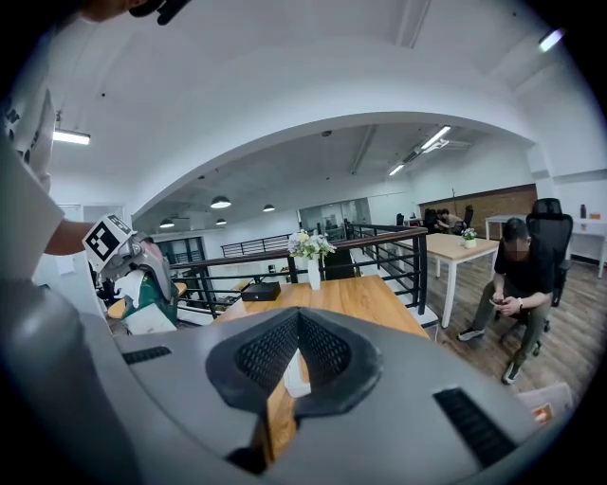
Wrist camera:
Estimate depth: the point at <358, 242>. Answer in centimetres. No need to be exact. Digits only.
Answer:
120
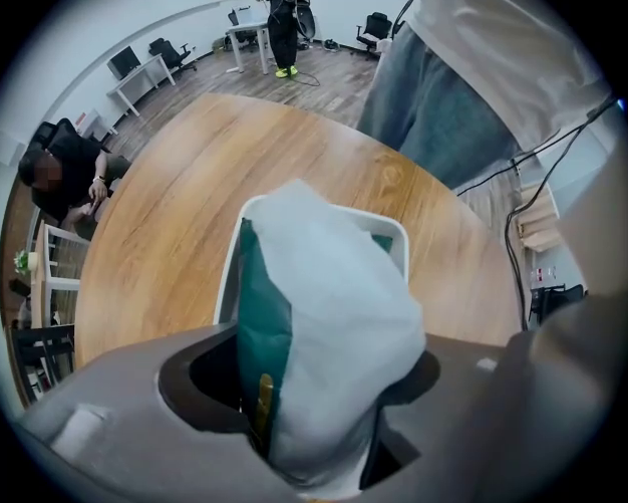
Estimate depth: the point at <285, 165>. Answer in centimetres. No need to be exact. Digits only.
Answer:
19
